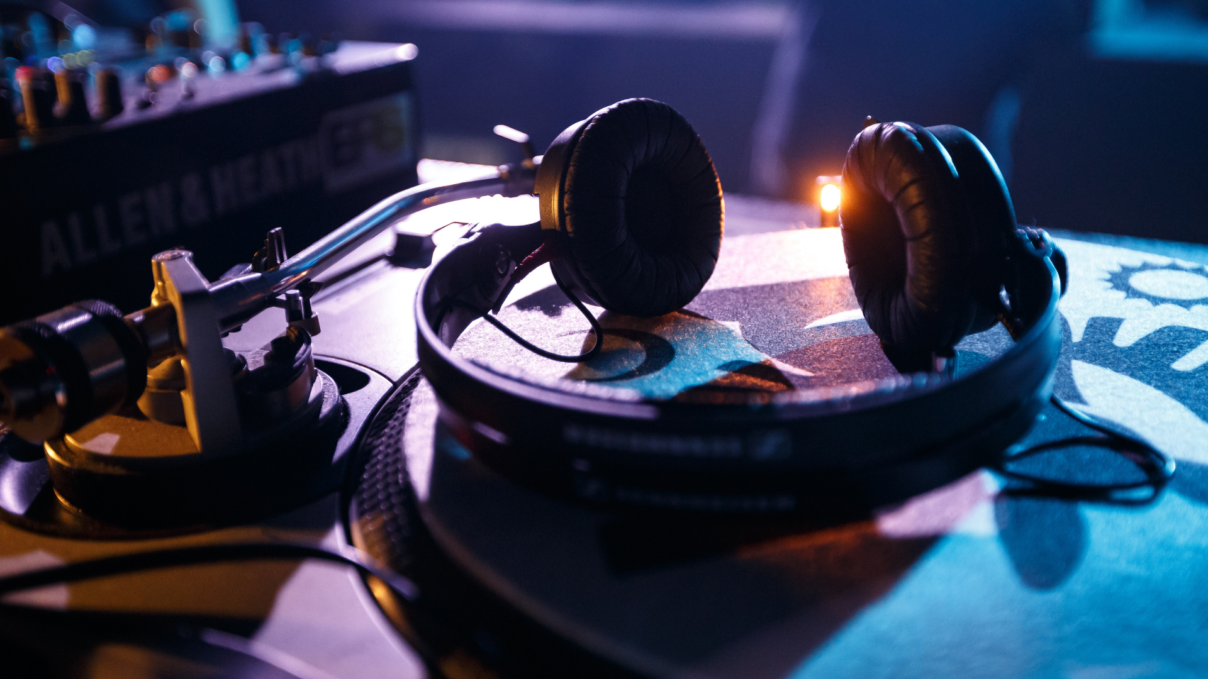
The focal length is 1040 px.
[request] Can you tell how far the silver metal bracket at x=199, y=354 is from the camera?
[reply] That's 27.1 centimeters.
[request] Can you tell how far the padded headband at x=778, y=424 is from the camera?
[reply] That's 22.6 centimeters.
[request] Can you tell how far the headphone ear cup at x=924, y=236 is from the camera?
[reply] That's 28.5 centimeters.
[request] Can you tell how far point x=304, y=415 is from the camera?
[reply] That's 30.1 centimeters.
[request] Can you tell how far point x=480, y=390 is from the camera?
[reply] That's 24.8 centimeters.
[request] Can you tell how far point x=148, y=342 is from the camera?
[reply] That's 26.3 centimeters.
